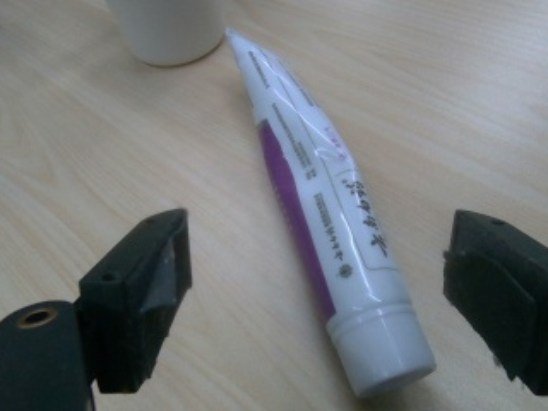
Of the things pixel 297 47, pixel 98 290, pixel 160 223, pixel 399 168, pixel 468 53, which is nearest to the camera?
pixel 98 290

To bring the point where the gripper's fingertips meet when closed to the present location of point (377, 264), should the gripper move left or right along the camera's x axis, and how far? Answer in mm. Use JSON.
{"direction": "right", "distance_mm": 23}

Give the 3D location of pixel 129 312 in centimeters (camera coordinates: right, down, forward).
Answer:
(-2.6, 1.9, 6.7)

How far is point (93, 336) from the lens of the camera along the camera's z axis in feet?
0.223

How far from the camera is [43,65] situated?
0.918 ft

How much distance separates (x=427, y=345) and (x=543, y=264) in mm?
58

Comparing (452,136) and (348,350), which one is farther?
(452,136)

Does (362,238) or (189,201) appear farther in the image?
(189,201)

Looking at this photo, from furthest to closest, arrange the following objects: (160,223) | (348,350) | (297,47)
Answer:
(297,47)
(348,350)
(160,223)

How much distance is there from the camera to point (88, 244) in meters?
0.179

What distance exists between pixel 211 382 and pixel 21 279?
10.4cm

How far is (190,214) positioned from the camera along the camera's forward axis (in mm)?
181

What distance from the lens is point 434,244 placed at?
15.6 cm

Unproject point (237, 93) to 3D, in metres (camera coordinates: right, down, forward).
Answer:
(-0.023, -0.069, 0.231)

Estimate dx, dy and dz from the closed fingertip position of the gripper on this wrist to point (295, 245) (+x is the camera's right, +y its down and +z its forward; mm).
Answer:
(-2, 11, 52)

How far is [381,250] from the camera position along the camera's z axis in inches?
4.96

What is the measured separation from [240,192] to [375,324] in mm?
95

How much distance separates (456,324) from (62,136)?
23.4 cm

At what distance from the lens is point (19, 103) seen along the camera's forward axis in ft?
0.837

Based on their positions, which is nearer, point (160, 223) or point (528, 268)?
point (528, 268)

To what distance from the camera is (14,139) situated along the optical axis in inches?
9.16

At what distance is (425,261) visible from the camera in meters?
0.153

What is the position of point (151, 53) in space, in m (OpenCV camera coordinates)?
(-0.081, -0.100, 0.248)

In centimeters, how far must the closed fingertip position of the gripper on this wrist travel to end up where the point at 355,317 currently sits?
3.3

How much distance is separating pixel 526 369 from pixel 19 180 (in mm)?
242

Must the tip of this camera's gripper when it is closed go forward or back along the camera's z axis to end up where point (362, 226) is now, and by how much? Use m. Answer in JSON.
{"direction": "forward", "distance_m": 0.018}

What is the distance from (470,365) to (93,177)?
19.7 centimetres
